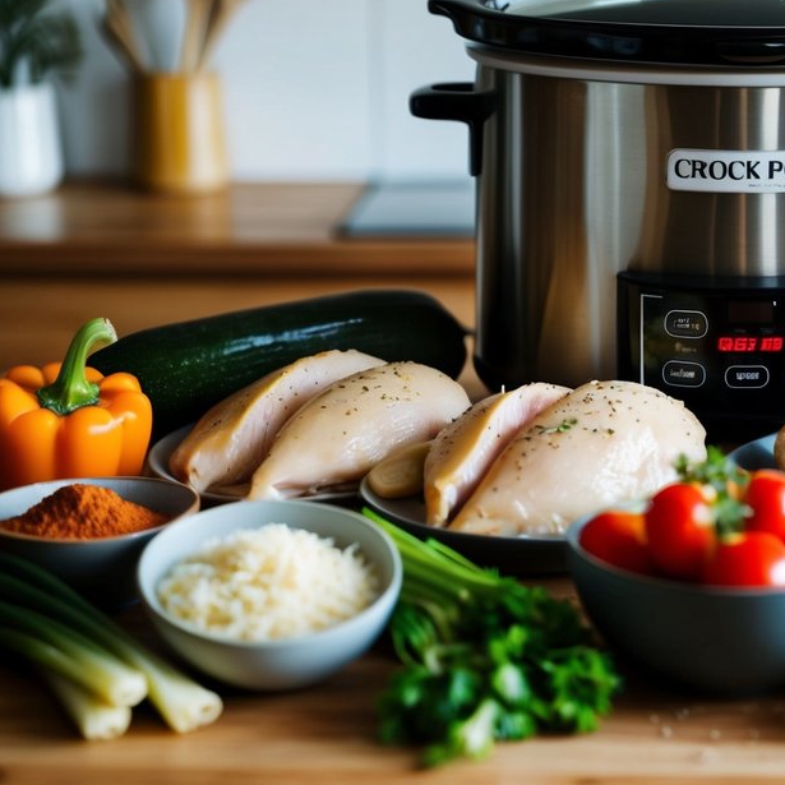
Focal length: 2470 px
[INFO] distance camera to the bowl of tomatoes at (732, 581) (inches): 42
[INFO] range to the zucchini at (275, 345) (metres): 1.42
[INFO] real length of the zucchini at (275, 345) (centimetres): 21
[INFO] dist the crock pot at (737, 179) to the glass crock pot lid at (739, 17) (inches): 3
